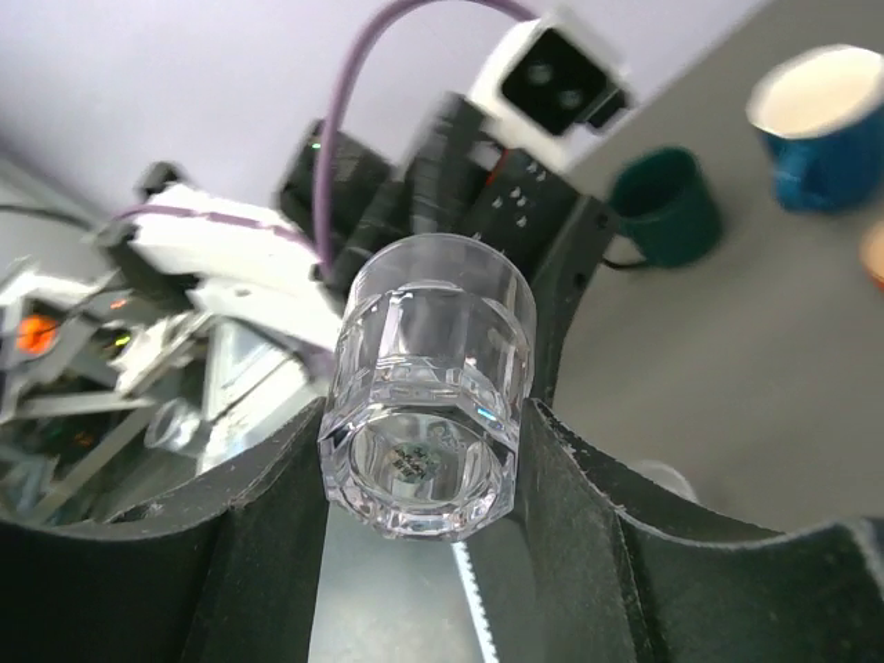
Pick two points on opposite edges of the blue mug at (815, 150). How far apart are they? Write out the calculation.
Real size ≈ 12.3 cm
Edge pixels: (815, 49), (815, 210)
Apparent size = 210 - 49 = 161 px
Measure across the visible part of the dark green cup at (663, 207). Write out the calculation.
Real size ≈ 11.3 cm
Edge pixels: (663, 148), (663, 267)
Apparent size = 267 - 148 = 119 px
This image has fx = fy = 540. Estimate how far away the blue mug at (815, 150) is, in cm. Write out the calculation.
Depth = focal length × real size / apparent size = 540 × 12.3 / 161 = 41.3 cm
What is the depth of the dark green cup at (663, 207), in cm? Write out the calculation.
Depth = focal length × real size / apparent size = 540 × 11.3 / 119 = 51.3 cm
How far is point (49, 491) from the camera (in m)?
3.134
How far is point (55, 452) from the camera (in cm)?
311.5
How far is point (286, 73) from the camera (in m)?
0.635
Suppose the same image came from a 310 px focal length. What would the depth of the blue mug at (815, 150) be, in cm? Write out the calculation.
Depth = focal length × real size / apparent size = 310 × 12.3 / 161 = 23.7 cm
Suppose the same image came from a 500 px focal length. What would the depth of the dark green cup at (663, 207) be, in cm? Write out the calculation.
Depth = focal length × real size / apparent size = 500 × 11.3 / 119 = 47.5 cm
